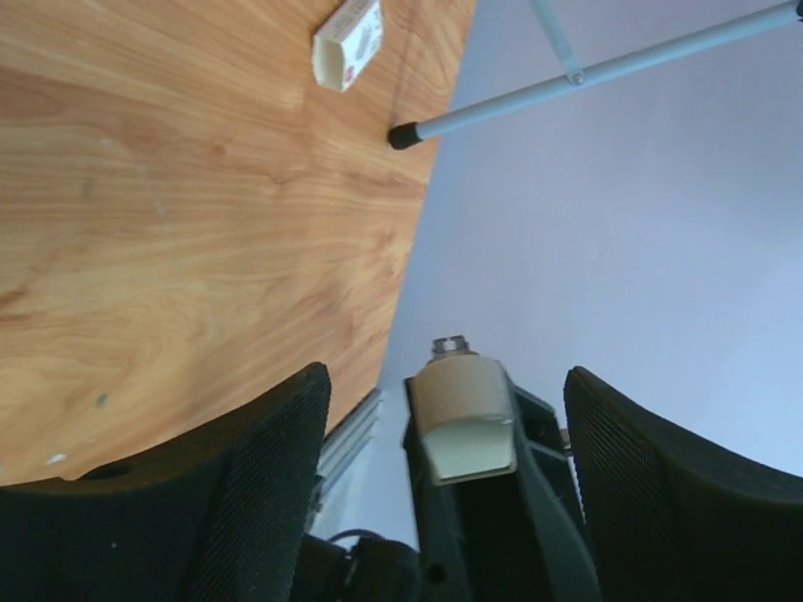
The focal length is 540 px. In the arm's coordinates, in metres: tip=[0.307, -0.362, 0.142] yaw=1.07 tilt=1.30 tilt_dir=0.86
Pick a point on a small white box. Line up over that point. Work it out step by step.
Small white box: at (346, 40)
Where the gripper would land: (36, 254)
Error right in the image ~ 0.181 m
Error up in the image ~ -0.045 m, ignoring height (the point only appears above the landing spot because of the viewpoint)
Image right, in the arm's axes = (cos(yaw), sin(yaw)) = (cos(1.07), sin(1.07)) = (0.480, 0.877)
Image up, in the arm's axes = (-sin(yaw), cos(yaw)) = (-0.877, 0.480)
Move = error right * image right + error up * image up = 0.181 * (0.480, 0.877) + (-0.045) * (-0.877, 0.480) = (0.126, 0.137) m
Goal = tip + move = (0.307, -0.362) + (0.126, 0.137) = (0.433, -0.225) m
Length of the move = sqrt(0.126**2 + 0.137**2) = 0.186 m
Lined up before the move (within 0.02 m)? 0.186 >= 0.02, so no
